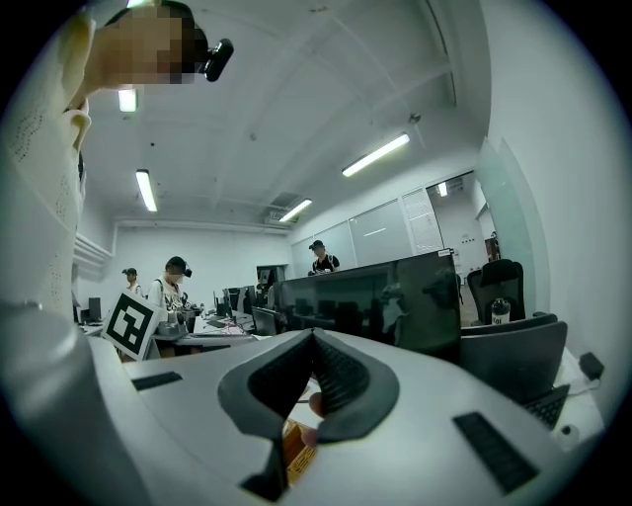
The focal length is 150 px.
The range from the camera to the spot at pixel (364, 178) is 282.4 cm.
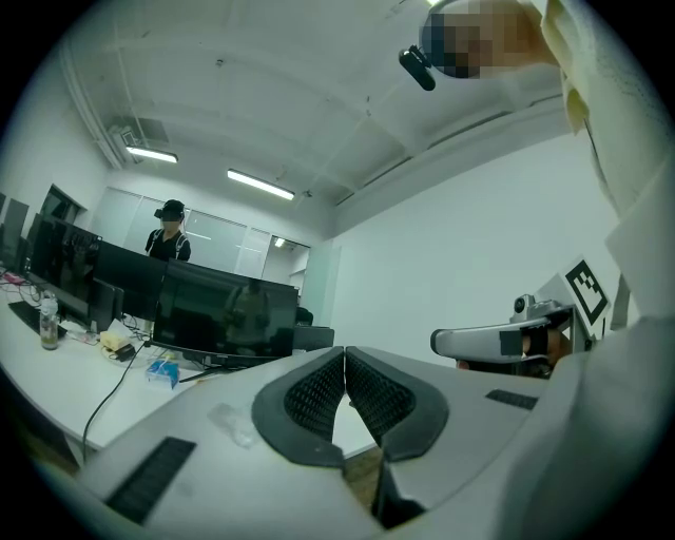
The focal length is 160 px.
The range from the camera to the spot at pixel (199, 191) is 226.8 cm.
